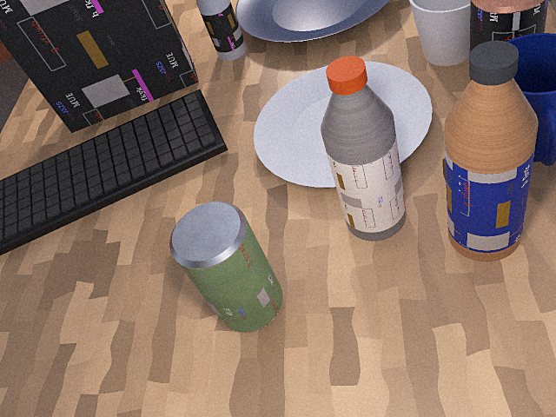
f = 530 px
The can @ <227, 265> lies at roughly 0.412 m from the camera.
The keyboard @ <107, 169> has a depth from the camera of 0.677 m.
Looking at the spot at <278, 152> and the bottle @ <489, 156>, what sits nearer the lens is the bottle @ <489, 156>.
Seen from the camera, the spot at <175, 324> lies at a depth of 0.524 m.
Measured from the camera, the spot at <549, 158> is 0.477 m away.
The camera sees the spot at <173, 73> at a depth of 0.749 m.
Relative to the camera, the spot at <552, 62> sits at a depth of 0.529 m.
